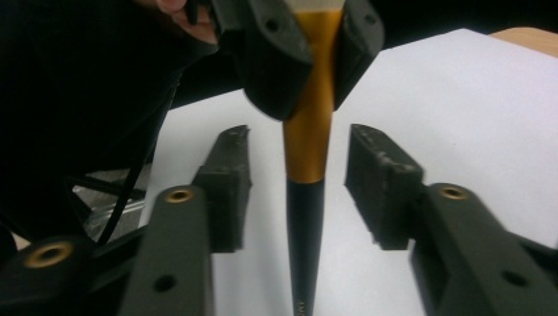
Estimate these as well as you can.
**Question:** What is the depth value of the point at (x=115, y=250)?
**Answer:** approximately 2.6 inches

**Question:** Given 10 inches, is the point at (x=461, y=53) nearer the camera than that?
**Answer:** nope

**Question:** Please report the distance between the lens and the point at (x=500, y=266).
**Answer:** approximately 2.0 inches

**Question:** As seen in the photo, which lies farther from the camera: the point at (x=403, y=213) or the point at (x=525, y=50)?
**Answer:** the point at (x=525, y=50)

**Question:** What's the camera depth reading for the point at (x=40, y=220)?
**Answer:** approximately 14.1 inches

